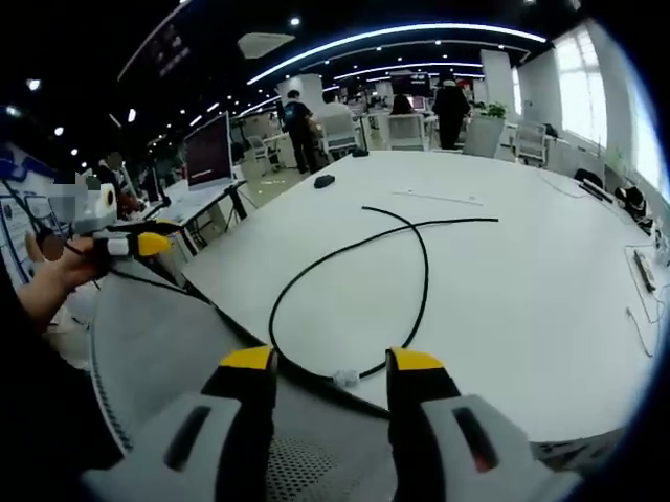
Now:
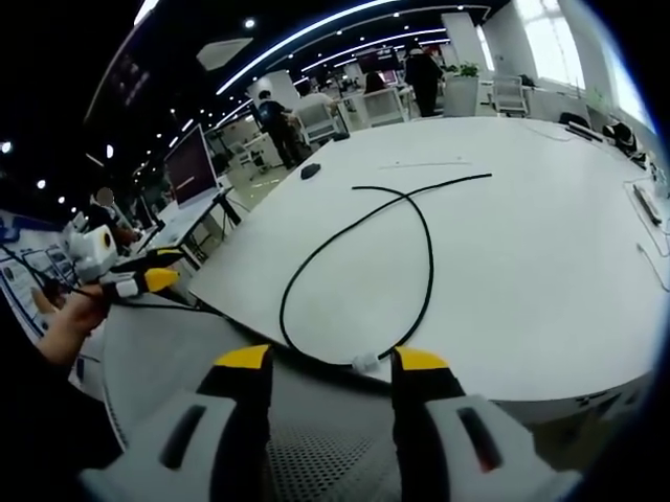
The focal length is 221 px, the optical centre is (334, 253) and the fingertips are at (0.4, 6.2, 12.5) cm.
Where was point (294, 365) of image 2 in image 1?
[281, 370]
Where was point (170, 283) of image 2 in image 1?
[161, 252]
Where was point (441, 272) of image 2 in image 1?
[433, 305]
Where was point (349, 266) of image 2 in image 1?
[345, 284]
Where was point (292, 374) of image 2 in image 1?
[279, 379]
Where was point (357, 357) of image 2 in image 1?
[339, 371]
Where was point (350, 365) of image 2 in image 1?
[331, 378]
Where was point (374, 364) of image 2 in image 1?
[354, 381]
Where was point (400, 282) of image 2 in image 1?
[392, 309]
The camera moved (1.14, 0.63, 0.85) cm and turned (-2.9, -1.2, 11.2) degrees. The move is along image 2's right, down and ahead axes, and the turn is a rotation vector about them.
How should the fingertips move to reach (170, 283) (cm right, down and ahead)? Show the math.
In image 1: (161, 252)
Lens distortion: too large to triangulate
Estimated depth: about 24.2 cm
Right of the camera: about -22.7 cm
Down from the camera: about 4.2 cm
Offset = (right, down, depth) - fingertips = (-22.7, 4.2, 24.2) - (0.4, 6.2, 12.5) = (-23.1, -2.0, 11.7) cm
Between the fingers? no
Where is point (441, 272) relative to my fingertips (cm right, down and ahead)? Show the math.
In image 1: (433, 305)
Lens distortion: small
With the camera's turn undone = (433, 305) rotated by (2.9, 1.2, -11.2) degrees = (445, 273)
Disparity in x = 445 - 441 = 4 px, too small to triangulate
Estimated depth: about 30.5 cm
Right of the camera: about 16.1 cm
Down from the camera: about 2.8 cm
Offset = (right, down, depth) - fingertips = (16.1, 2.8, 30.5) - (0.4, 6.2, 12.5) = (15.7, -3.4, 18.0) cm
Between the fingers? no
